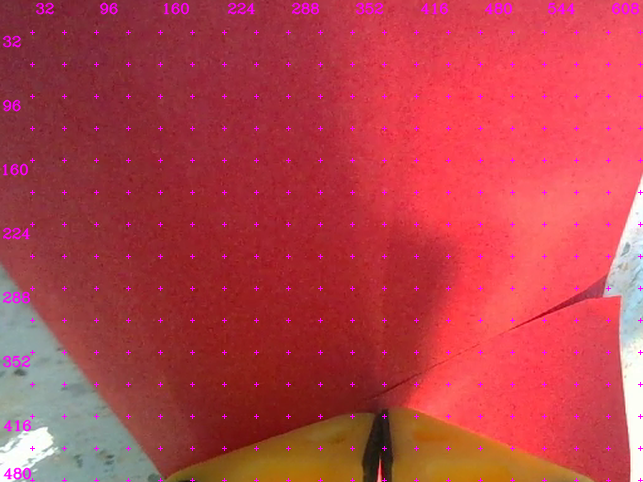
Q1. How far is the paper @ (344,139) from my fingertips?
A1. about 59 millimeters

